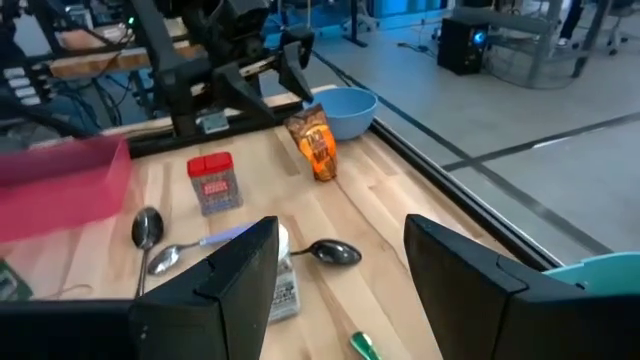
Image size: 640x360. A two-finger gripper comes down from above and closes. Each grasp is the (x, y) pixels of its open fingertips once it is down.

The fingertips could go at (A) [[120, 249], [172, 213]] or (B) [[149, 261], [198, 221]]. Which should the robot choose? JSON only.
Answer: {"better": "A", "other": "misses"}

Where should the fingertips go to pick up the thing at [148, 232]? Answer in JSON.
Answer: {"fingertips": [[128, 233], [170, 229]]}

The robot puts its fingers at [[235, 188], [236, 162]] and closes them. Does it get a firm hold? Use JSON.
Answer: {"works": true}

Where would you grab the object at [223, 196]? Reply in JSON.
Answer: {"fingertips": [[185, 184], [242, 171]]}

